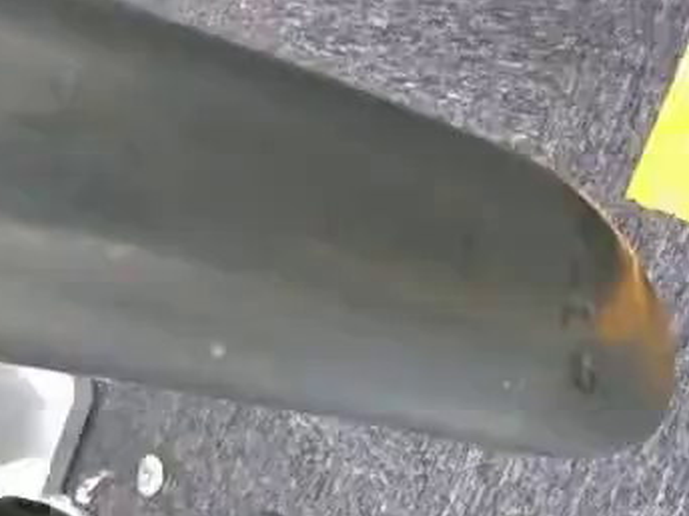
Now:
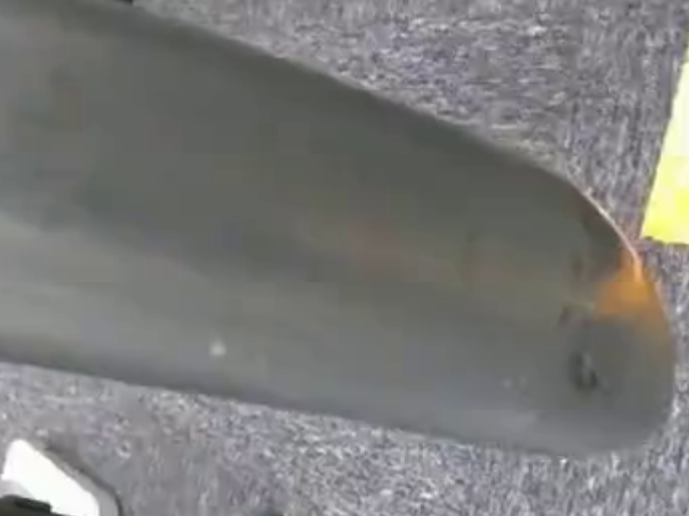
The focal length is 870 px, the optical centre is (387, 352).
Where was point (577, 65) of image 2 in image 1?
[591, 11]
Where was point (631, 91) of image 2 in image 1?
[640, 46]
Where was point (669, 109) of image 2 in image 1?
[673, 71]
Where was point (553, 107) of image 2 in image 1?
[561, 51]
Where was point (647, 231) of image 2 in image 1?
[632, 192]
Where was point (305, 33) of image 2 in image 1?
out of view
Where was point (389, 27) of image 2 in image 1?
out of view
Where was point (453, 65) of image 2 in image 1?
out of view
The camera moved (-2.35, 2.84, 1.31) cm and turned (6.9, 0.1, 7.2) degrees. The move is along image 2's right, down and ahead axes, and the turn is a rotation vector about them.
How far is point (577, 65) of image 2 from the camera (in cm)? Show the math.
Same point in image 1: (591, 11)
Lens distortion: small
Without the rotation = (591, 11) rotated by (-6.9, -0.1, -7.2) degrees = (545, 105)
Disparity in y = 105 - 65 = 40 px
Pixels from centre = 105 - 352 = -247 px
Depth = (focal length * move down - pixels from centre * move ahead) / disparity = (870 * 2.84 - (-247) * 1.31) / 40 = (2470.8 - (-323.57)) / 40 = 2794.37 / 40 = 69.9 cm
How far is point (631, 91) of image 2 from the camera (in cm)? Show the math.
Same point in image 1: (640, 46)
Lens distortion: small
Without the rotation = (640, 46) rotated by (-6.9, -0.1, -7.2) degrees = (597, 132)
Disparity in y = 132 - 91 = 41 px
Pixels from centre = 132 - 352 = -220 px
Depth = (focal length * move down - pixels from centre * move ahead) / disparity = (870 * 2.84 - (-220) * 1.31) / 41 = (2470.8 - (-288.2)) / 41 = 2759 / 41 = 67.3 cm
